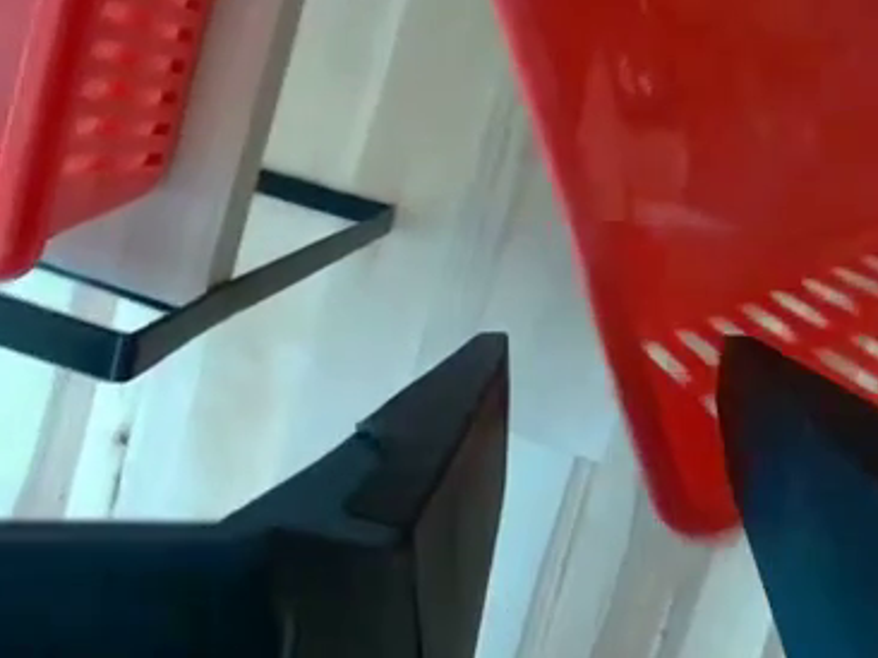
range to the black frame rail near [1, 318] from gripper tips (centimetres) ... 13
